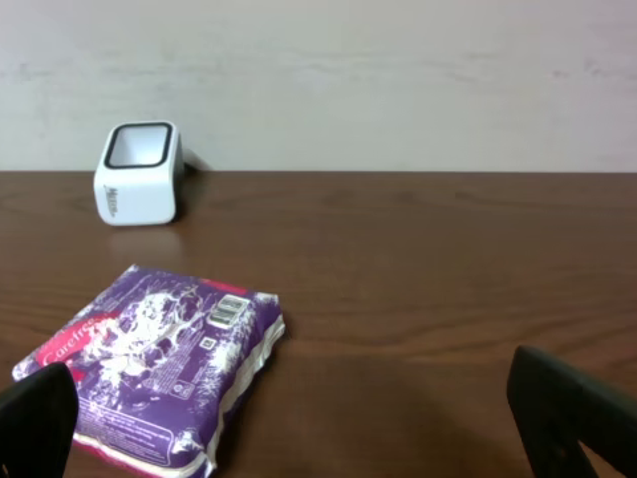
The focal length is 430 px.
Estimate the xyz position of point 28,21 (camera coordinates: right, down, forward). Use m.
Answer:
(-0.359, -0.269, 0.498)

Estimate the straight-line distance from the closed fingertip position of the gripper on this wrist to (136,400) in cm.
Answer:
15.3

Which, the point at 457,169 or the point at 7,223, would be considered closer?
the point at 7,223

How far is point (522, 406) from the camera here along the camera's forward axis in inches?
3.77

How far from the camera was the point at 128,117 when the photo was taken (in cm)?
56.2

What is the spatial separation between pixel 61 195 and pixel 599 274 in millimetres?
613

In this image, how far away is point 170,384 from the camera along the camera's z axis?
223 millimetres

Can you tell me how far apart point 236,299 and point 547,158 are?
49.6cm

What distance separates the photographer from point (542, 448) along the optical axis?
0.292 feet

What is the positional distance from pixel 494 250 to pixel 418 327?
14.6 centimetres

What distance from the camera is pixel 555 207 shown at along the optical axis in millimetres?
519

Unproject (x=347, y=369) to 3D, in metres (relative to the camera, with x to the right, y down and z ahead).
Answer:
(0.019, 0.093, 0.308)

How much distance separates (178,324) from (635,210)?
51.7cm

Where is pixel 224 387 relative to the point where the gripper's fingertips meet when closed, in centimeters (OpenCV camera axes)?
(-4.3, 4.6, 13.5)

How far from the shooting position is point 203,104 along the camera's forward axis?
0.554m

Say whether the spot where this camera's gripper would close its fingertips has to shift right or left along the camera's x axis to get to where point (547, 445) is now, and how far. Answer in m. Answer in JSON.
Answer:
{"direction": "right", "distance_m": 0.053}

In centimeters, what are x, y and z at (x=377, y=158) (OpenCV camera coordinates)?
(7.9, -10.9, 59.4)

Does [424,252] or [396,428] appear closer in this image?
[396,428]

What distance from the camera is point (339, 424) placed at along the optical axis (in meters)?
0.272

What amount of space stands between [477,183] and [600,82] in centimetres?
18.0

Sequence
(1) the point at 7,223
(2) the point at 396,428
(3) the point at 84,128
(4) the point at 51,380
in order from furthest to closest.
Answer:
1. (3) the point at 84,128
2. (1) the point at 7,223
3. (2) the point at 396,428
4. (4) the point at 51,380

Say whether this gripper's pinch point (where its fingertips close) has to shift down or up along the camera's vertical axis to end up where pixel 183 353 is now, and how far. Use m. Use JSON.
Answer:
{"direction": "down", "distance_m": 0.032}

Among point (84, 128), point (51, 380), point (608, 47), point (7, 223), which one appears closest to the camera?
point (51, 380)

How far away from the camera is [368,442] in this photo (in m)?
0.262

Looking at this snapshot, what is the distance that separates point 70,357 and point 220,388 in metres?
0.091

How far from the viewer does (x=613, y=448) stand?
72 millimetres

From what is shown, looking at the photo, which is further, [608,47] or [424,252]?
[608,47]
